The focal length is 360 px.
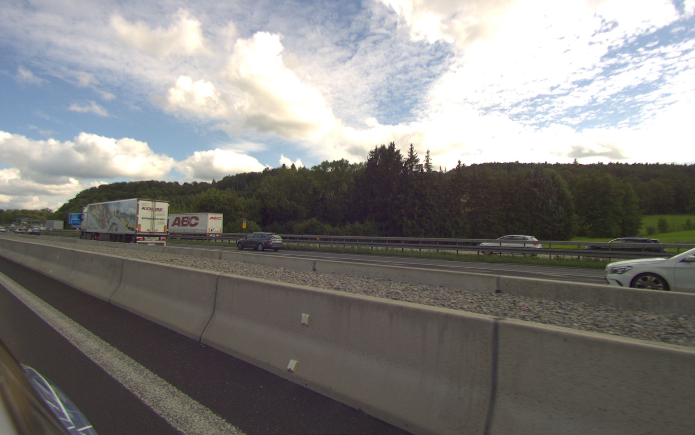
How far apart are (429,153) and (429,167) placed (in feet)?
8.94

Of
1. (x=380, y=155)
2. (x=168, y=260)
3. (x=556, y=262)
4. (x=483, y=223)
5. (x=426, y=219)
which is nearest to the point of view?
(x=168, y=260)

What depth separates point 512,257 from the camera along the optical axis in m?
21.0

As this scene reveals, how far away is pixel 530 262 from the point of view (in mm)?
19790

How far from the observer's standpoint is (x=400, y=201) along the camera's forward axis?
219 feet

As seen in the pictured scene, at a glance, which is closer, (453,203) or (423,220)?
(423,220)

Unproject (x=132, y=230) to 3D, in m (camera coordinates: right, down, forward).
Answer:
(-17.24, 1.17, 29.74)

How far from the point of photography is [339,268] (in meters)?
15.0

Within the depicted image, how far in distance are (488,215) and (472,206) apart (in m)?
3.62

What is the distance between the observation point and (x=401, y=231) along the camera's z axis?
6813 cm

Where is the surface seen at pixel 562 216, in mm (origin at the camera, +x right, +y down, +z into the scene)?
(44324, 0, 72571)

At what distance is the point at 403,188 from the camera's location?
68300 mm

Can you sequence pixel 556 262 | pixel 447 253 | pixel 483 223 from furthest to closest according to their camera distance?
pixel 483 223 → pixel 447 253 → pixel 556 262

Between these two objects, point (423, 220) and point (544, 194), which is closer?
point (423, 220)

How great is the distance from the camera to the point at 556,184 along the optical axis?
76034 millimetres

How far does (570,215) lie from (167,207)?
7664 cm

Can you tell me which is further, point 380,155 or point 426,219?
point 380,155

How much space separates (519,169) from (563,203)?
10.9 metres

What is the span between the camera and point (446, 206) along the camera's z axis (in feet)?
232

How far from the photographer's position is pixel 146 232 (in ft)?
92.2

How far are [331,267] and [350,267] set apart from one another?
79cm

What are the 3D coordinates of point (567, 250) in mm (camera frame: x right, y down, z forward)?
(12137, 1779, 19465)

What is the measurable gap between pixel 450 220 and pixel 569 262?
51.4m
